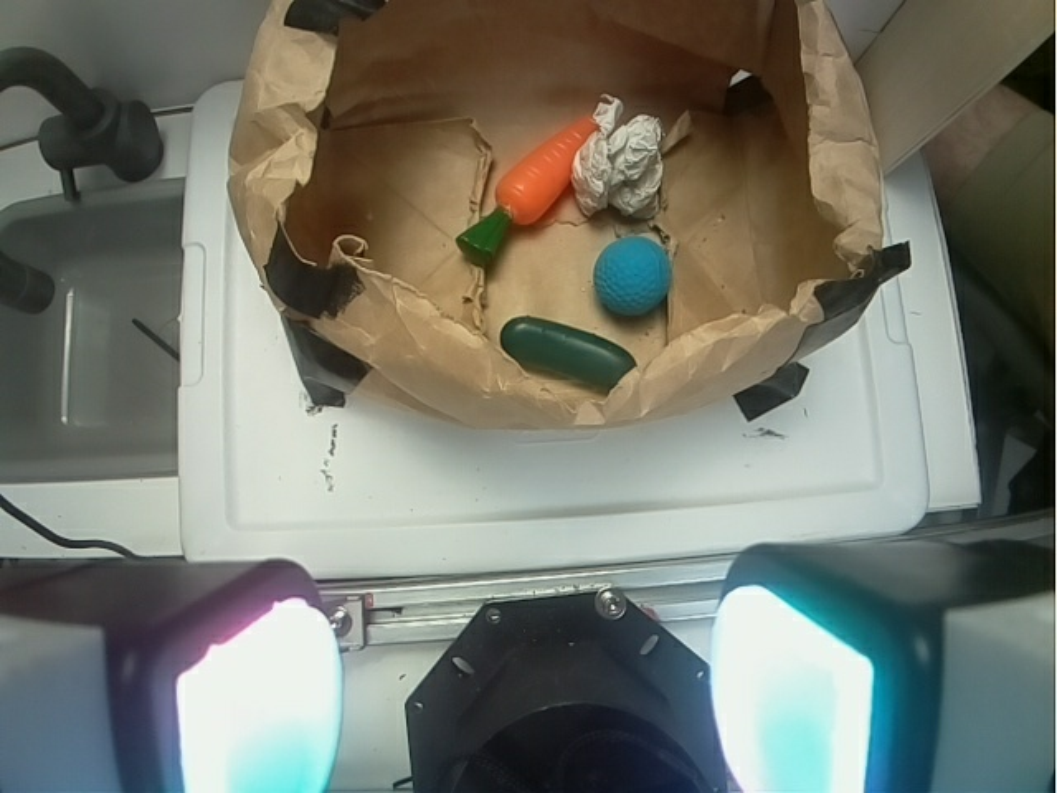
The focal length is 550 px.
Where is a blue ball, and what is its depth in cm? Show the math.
Location: (633, 275)
Edge pixels: (632, 237), (632, 316)
Size in pixels = 316 - 237 = 79 px
Actual size ≈ 4.0 cm
Distance from the camera = focal length · actual size / size in pixels = 550 · 4.0 / 79 = 27.8 cm
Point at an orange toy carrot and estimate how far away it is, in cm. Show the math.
Location: (537, 182)
Edge pixels: (511, 168), (548, 206)
Size in pixels = √((548 - 511)² + (206 - 168)²) = 53 px
Actual size ≈ 2.7 cm
Distance from the camera = focal length · actual size / size in pixels = 550 · 2.7 / 53 = 28.0 cm
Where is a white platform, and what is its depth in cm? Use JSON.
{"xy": [547, 470], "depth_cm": 28.7}
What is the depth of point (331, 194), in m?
0.30
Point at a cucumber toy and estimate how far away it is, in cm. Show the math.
Location: (567, 351)
Edge pixels: (558, 378), (574, 328)
Size in pixels = √((574 - 558)² + (378 - 328)²) = 52 px
Actual size ≈ 2.7 cm
Distance from the camera = focal length · actual size / size in pixels = 550 · 2.7 / 52 = 28.6 cm
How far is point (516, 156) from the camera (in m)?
0.30
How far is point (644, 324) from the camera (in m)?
0.29
